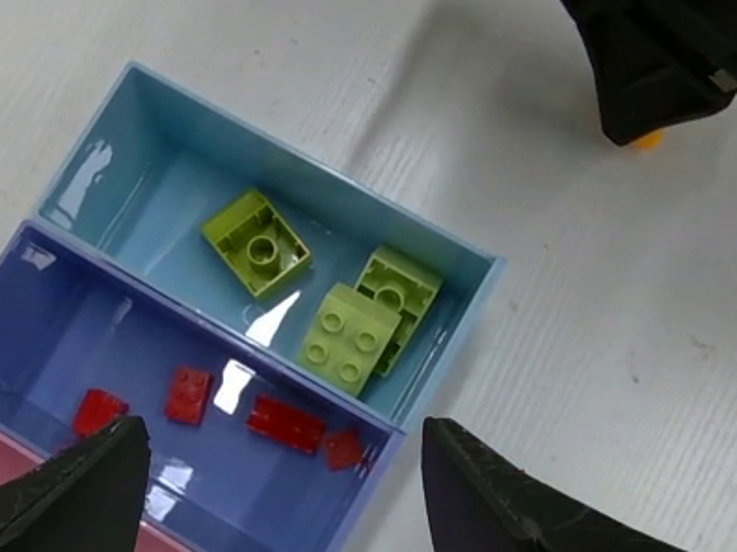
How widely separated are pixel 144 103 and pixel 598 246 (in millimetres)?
214

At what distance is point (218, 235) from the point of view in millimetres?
325

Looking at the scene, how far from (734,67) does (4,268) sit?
0.272m

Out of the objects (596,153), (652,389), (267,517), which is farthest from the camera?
(596,153)

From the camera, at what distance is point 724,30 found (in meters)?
0.259

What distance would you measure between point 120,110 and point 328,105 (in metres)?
0.108

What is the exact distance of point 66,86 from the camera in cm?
36.2

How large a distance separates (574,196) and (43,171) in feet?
0.838

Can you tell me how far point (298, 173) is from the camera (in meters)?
0.299

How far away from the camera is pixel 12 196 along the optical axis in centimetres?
34.7

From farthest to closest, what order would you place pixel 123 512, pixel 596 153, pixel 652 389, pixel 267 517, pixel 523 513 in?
pixel 596 153 → pixel 652 389 → pixel 267 517 → pixel 123 512 → pixel 523 513

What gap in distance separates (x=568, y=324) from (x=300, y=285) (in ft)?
0.408

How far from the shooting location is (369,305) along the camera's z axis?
1.001 ft

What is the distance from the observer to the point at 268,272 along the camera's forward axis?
1.077ft

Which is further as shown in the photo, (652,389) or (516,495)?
(652,389)

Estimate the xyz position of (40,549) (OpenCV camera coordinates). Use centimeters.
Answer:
(-4.2, 3.5, 8.7)

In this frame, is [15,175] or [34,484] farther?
[15,175]

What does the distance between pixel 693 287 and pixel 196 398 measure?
233 millimetres

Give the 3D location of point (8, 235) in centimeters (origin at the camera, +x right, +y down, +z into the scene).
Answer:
(-17.5, -2.0, 34.3)

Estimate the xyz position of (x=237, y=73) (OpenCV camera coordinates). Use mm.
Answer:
(-65, -99, 366)

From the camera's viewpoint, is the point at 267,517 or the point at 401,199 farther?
the point at 401,199

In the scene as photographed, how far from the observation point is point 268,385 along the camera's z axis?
326 millimetres

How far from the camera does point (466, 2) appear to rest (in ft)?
1.242
